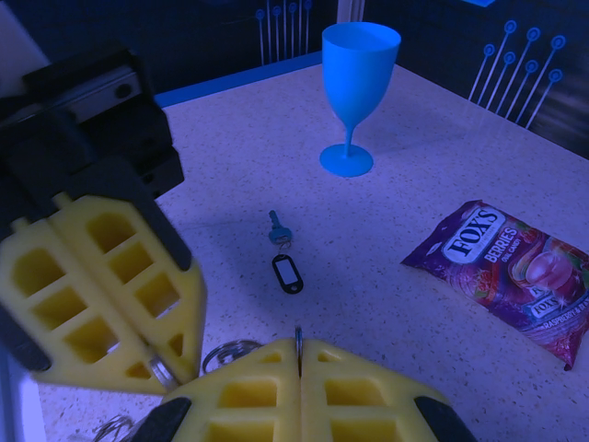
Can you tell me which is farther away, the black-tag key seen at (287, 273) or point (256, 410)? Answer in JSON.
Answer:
{"result": "black-tag key seen at (287, 273)"}
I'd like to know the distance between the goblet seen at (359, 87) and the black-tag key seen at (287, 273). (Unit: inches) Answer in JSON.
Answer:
{"result_in": 8.3}
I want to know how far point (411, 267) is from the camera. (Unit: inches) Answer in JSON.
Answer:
{"result_in": 14.9}
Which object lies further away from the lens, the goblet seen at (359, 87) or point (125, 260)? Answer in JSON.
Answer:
{"result": "goblet seen at (359, 87)"}
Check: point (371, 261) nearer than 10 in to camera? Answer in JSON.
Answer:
{"result": false}
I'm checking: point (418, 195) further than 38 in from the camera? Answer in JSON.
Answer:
{"result": false}
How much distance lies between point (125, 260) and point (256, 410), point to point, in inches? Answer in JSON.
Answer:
{"result_in": 2.5}
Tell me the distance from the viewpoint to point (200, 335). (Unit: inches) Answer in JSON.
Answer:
{"result_in": 4.3}
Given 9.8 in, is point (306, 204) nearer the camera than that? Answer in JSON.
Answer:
{"result": false}
